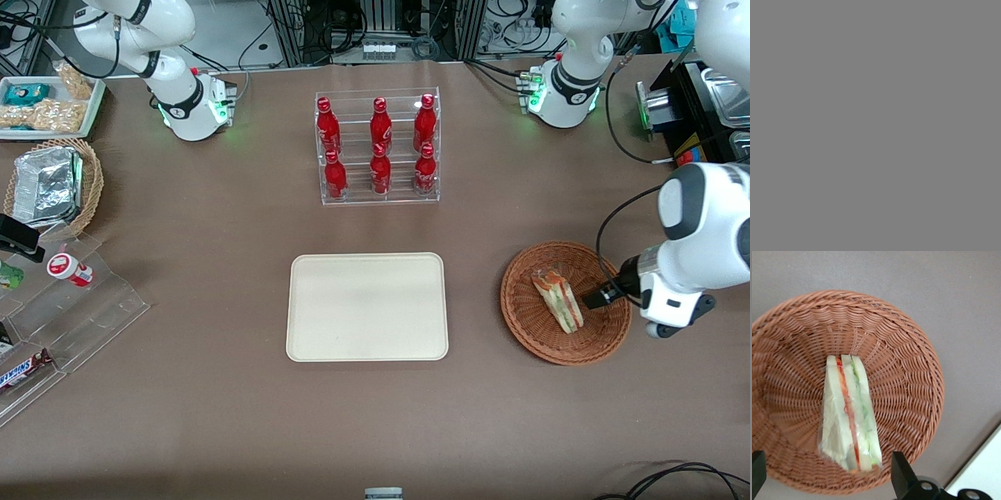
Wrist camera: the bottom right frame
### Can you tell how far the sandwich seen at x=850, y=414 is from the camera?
approximately 247 millimetres

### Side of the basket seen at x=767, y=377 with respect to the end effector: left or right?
left

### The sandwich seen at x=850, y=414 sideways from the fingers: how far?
right by 18 millimetres

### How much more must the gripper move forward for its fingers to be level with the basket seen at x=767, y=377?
approximately 162 millimetres

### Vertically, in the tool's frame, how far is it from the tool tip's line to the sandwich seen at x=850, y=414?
up by 6 millimetres

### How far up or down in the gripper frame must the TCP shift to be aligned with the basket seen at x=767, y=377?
up by 38 millimetres

